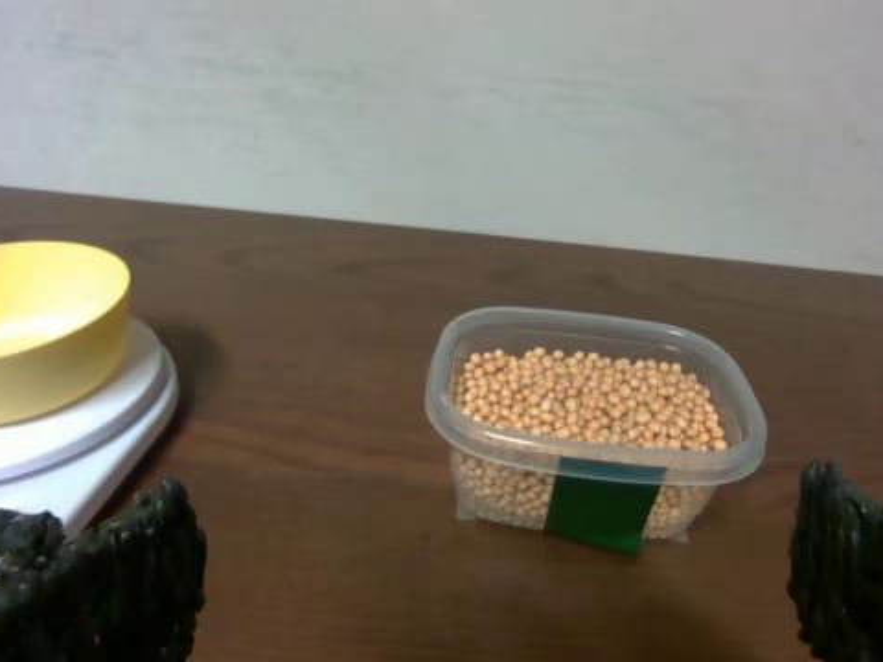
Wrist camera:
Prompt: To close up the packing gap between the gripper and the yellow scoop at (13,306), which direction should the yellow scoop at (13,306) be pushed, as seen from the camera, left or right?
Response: Right

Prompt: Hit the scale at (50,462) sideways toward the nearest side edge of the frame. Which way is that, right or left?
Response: Left

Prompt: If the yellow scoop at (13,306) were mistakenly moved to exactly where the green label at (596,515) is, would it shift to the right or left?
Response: Right

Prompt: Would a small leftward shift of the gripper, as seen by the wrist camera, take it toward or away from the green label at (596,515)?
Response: Away from

